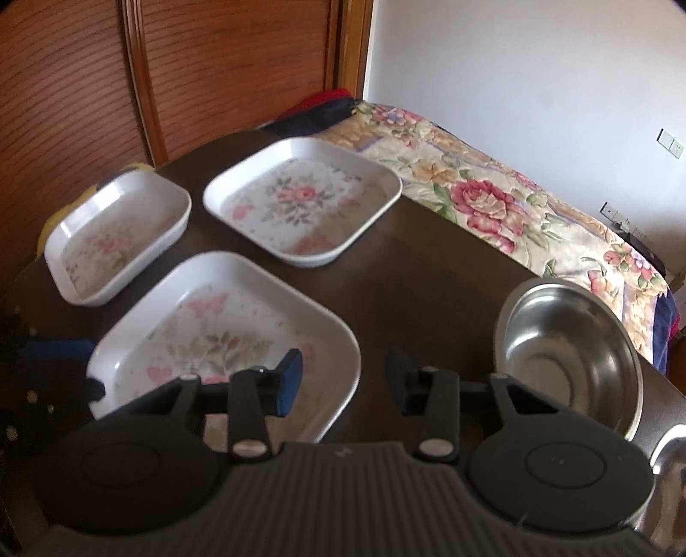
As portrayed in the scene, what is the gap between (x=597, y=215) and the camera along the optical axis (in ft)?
4.606

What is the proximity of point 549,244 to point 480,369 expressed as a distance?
83.2 centimetres

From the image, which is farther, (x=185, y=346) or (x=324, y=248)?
(x=324, y=248)

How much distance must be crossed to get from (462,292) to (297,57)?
0.999m

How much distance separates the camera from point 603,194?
130.6 cm

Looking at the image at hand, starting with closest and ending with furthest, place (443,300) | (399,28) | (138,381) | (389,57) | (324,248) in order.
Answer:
1. (138,381)
2. (443,300)
3. (324,248)
4. (399,28)
5. (389,57)

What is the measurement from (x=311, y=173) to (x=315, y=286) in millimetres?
138

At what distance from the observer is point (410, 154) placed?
3.270ft

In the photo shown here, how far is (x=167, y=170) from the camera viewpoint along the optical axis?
0.314 meters

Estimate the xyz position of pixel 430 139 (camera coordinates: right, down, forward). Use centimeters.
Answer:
(32.0, -53.6, 108.2)

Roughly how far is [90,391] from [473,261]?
11.23 inches

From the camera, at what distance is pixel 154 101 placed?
0.585 meters

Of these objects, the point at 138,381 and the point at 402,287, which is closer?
the point at 138,381

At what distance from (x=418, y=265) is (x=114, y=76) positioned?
0.799m

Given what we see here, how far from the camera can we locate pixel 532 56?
113.5 centimetres

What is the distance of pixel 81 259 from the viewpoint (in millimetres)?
224

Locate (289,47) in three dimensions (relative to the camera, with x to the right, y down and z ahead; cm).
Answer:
(-17.8, -74.1, 79.3)

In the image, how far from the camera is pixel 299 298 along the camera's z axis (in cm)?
18.3

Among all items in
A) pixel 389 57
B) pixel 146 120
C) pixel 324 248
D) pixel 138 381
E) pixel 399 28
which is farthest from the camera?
pixel 389 57

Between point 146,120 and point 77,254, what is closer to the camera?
point 77,254

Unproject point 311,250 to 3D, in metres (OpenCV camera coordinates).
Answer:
(-0.026, -0.023, 0.239)

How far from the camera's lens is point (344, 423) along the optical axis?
165 millimetres

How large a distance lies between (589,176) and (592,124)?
1.002 ft
